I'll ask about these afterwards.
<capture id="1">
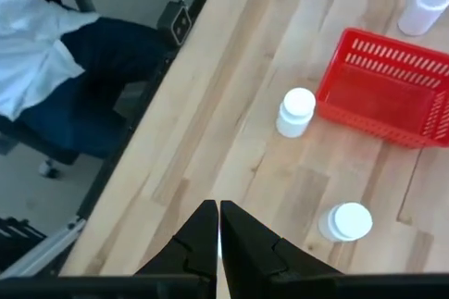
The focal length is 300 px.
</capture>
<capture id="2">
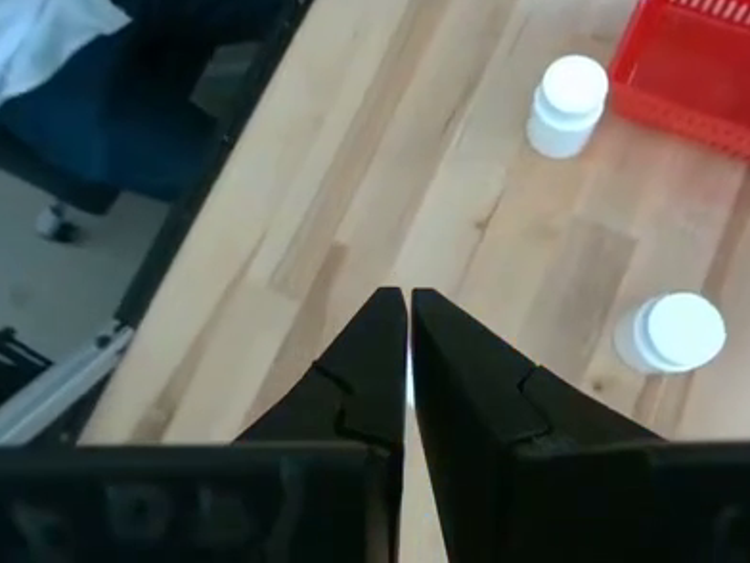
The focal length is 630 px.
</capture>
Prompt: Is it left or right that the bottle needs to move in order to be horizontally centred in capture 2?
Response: left

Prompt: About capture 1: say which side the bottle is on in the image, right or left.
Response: right

